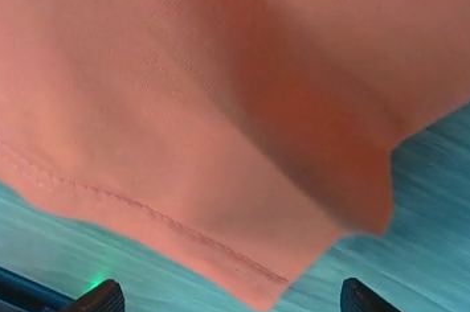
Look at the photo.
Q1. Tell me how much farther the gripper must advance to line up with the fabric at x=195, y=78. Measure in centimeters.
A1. Roughly 1.9 cm.

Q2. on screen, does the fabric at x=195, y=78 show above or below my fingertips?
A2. Above.

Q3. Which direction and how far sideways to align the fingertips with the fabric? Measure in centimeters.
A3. Left: 0.6 cm.

